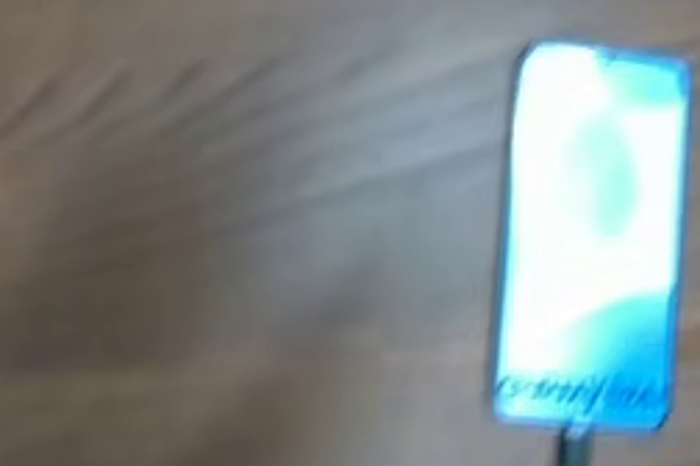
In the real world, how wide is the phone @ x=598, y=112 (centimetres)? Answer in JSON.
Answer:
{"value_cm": 7.7}
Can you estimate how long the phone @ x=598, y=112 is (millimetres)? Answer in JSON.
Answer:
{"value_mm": 161}
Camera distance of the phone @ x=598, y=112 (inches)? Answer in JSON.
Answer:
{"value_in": 15.3}
